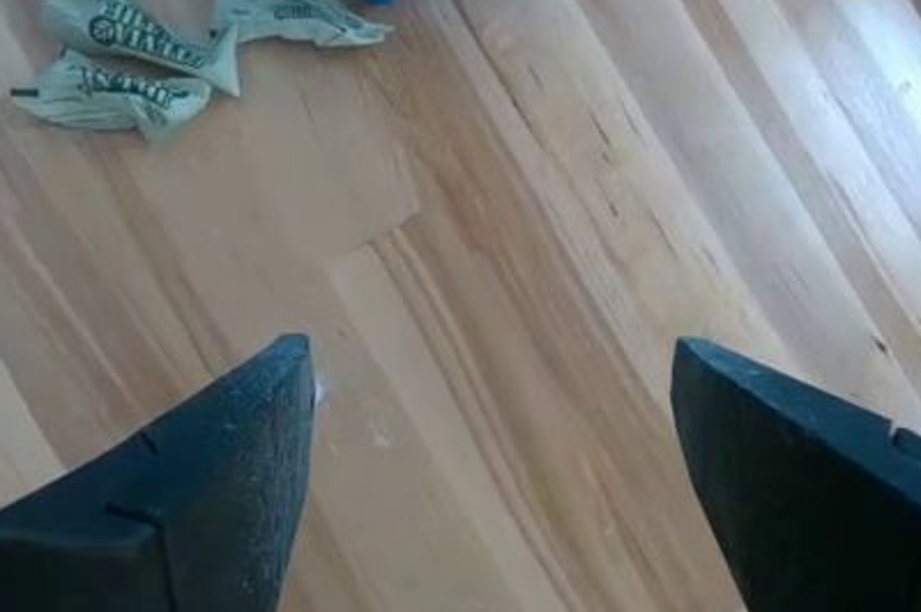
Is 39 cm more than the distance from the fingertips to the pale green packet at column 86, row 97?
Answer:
yes
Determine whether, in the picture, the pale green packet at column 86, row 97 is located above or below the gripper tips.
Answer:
above
